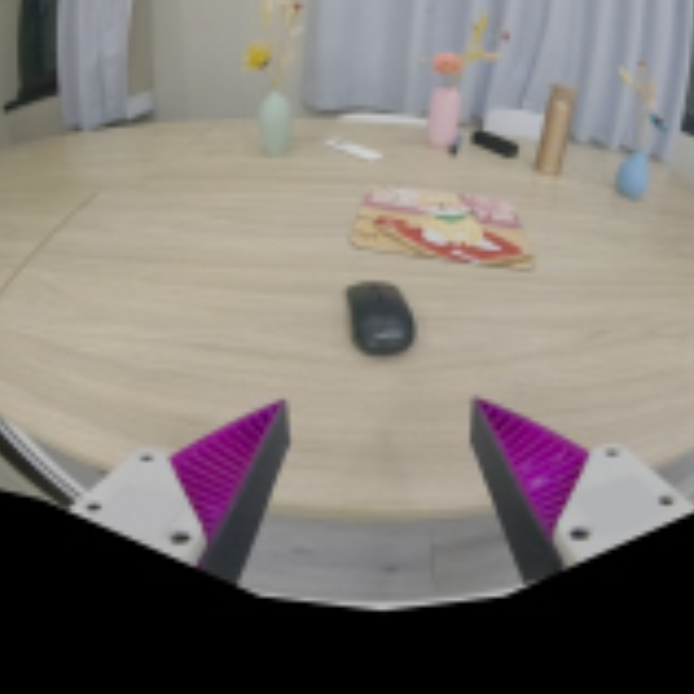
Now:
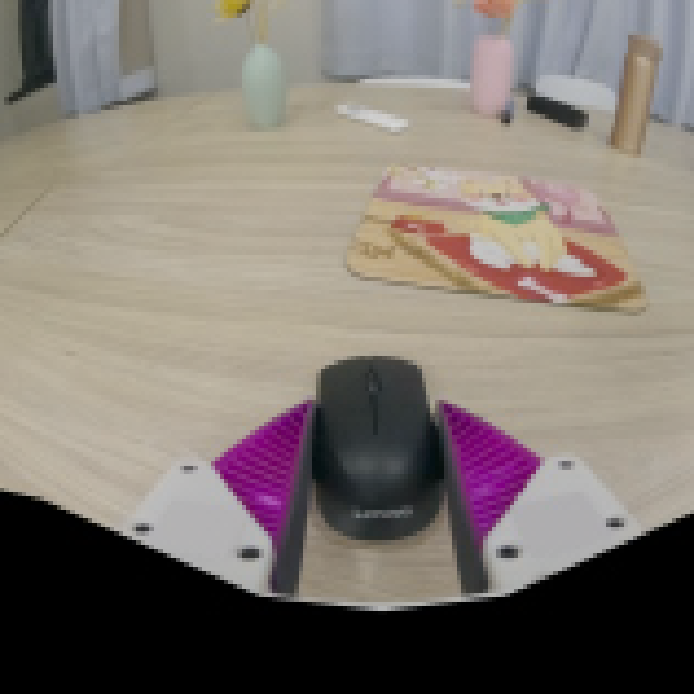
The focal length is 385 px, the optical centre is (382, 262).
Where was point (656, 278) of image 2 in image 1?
[548, 254]
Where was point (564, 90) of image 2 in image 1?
[507, 122]
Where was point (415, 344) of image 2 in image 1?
[392, 279]
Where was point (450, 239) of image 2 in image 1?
[410, 229]
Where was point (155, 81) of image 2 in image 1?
[154, 103]
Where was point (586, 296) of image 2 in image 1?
[493, 260]
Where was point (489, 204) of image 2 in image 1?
[436, 210]
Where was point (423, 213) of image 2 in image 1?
[394, 214]
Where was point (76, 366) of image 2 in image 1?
[181, 298]
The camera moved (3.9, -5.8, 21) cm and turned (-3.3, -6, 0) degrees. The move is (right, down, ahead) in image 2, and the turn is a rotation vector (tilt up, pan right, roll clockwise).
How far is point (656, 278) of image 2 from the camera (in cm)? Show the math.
Match in image 1: (548, 254)
Lens distortion: too large to triangulate
Depth by eye: about 29.4 cm
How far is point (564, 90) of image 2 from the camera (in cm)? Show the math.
Match in image 1: (507, 122)
Lens distortion: too large to triangulate
Depth by eye: about 105.6 cm
